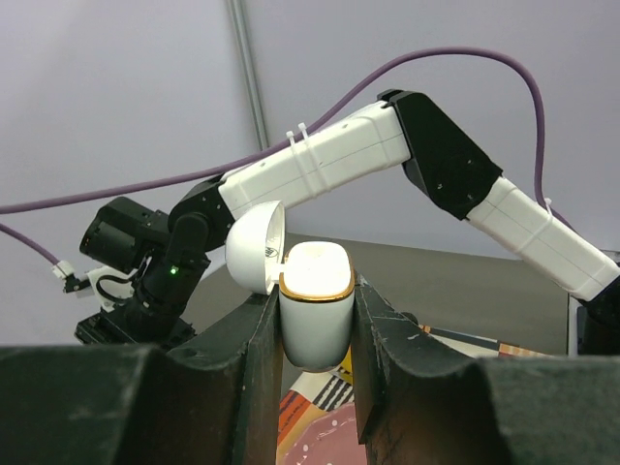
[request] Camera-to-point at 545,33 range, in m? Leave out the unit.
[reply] 0.630
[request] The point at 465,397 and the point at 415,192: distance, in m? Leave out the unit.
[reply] 0.867
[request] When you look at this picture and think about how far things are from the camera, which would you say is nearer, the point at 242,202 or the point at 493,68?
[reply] point at 242,202
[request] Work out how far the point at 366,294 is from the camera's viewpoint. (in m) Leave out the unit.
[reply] 0.117
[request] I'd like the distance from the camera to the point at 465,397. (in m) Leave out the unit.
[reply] 0.038
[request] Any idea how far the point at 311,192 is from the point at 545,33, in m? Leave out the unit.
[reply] 0.560
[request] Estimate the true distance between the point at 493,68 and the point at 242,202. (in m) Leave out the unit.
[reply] 0.585
